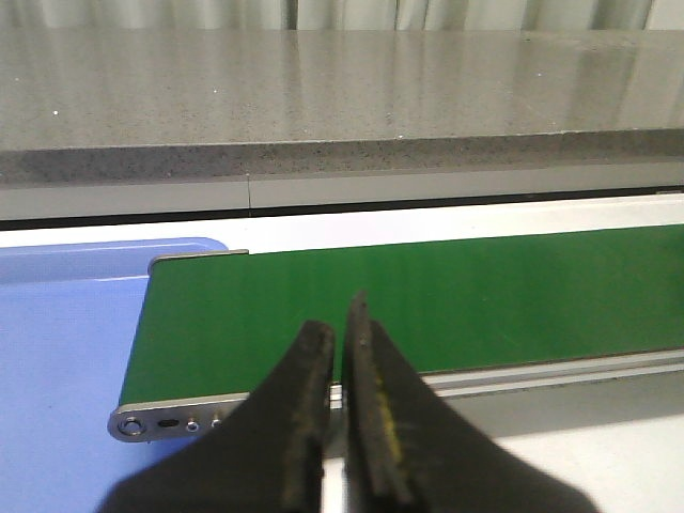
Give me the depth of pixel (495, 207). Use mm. I'd say 663 mm.
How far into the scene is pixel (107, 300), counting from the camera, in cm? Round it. About 48 cm from the camera.
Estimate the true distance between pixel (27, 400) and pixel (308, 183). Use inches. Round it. Looks like 14 in.
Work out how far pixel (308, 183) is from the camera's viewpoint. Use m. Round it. It's roughly 0.62 m from the lens.
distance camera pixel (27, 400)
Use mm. 380 mm from the camera.
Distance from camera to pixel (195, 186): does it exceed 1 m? No
